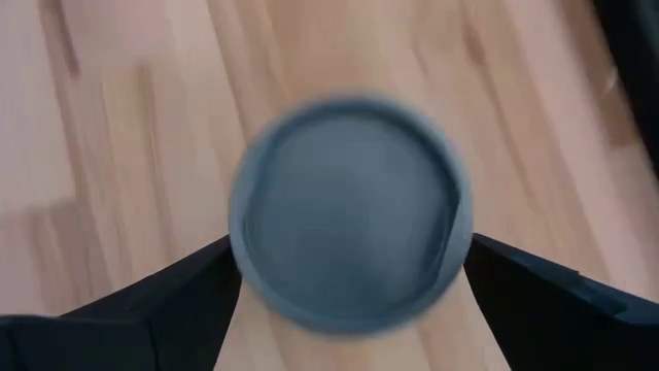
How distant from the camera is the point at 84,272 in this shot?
13.6 centimetres

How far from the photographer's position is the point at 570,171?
159 mm

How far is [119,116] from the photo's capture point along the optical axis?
0.144 meters

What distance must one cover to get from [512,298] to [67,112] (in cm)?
17.9

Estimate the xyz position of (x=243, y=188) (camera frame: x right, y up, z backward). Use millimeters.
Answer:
(-23, 0, -90)

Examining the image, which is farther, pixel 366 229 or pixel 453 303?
pixel 453 303

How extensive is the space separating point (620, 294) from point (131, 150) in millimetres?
166

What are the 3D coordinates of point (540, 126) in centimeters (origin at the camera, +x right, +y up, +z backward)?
(10.3, 3.0, -16.1)

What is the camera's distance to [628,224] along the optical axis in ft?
0.520

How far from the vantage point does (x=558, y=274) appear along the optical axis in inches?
2.96

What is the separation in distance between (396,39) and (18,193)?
0.178 m

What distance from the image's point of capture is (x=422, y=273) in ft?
0.301

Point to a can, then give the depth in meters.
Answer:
(350,210), 0.093 meters

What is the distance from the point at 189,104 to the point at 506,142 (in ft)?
0.482

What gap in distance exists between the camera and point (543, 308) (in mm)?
73

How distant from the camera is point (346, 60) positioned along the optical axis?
0.156 m

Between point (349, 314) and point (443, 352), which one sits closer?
point (349, 314)

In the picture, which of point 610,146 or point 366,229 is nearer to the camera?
point 366,229
